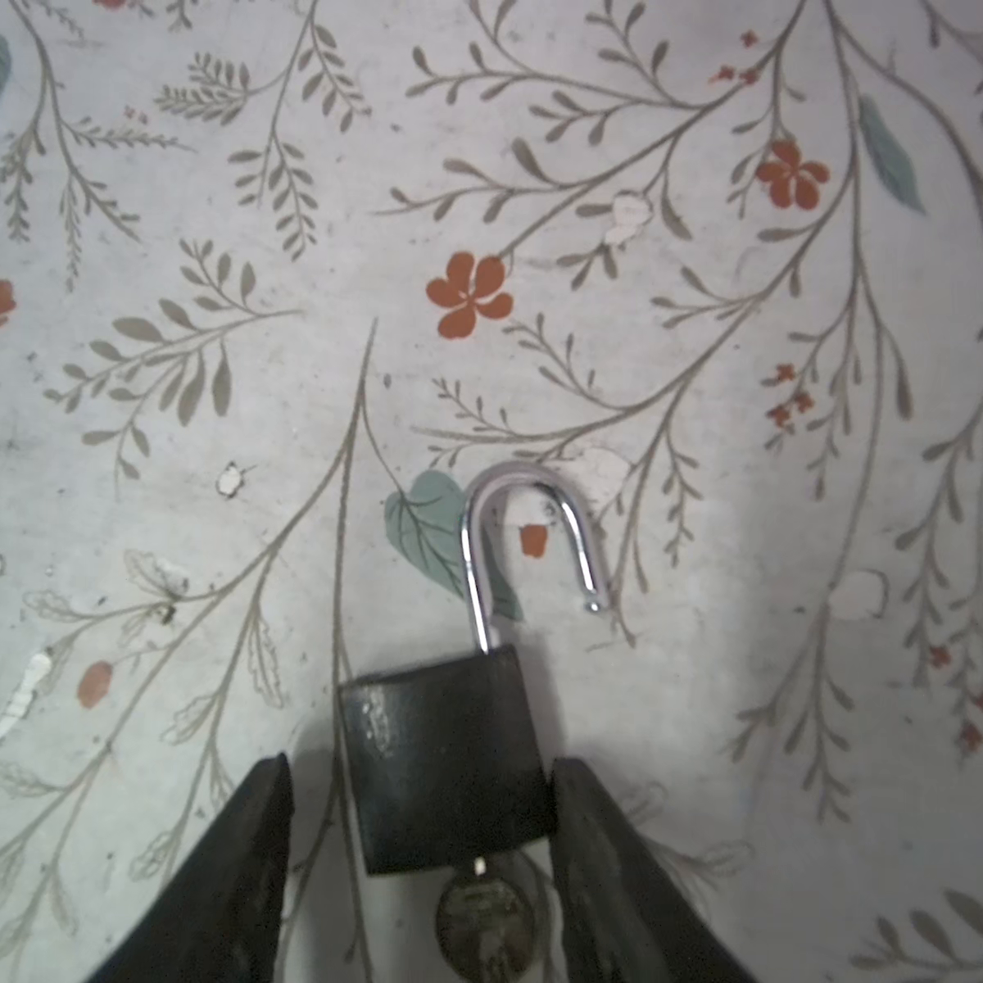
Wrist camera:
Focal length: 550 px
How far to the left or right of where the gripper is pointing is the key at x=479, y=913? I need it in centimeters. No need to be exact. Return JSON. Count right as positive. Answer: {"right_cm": 1}
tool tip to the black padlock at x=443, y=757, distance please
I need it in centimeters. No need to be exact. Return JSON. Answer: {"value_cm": 1}
